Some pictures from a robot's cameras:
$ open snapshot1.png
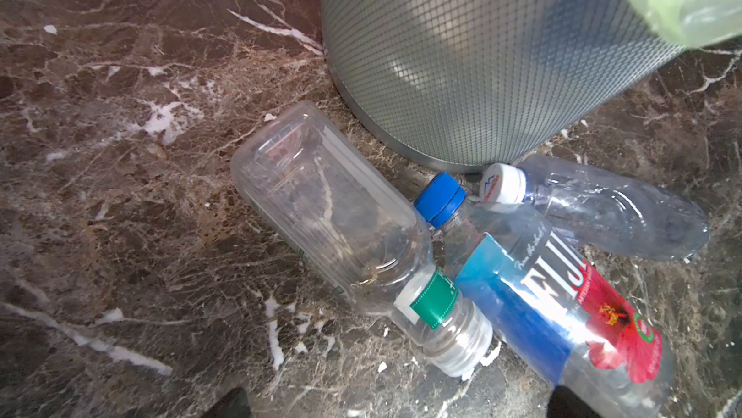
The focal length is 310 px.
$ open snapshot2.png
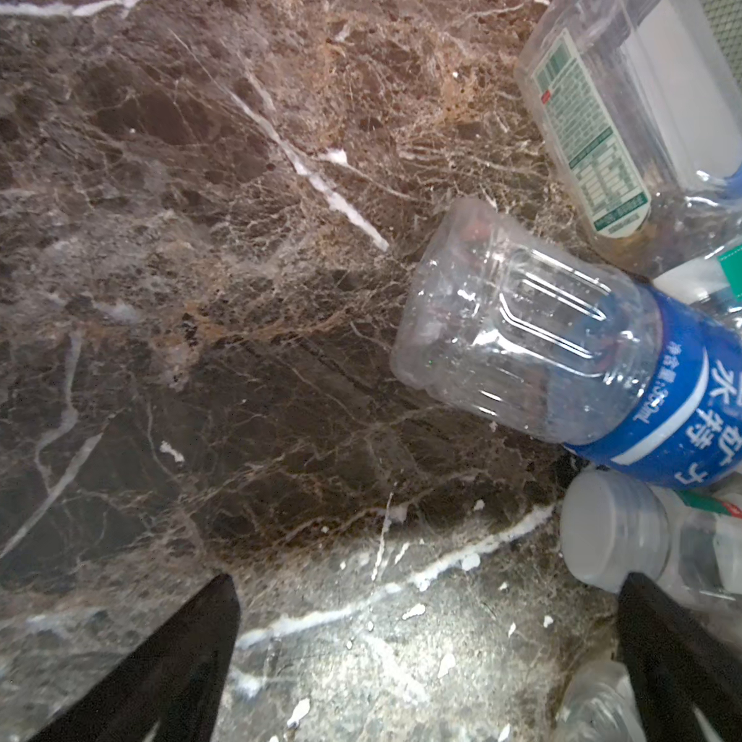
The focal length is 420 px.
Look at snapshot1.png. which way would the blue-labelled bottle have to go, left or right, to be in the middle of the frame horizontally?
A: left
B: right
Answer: A: left
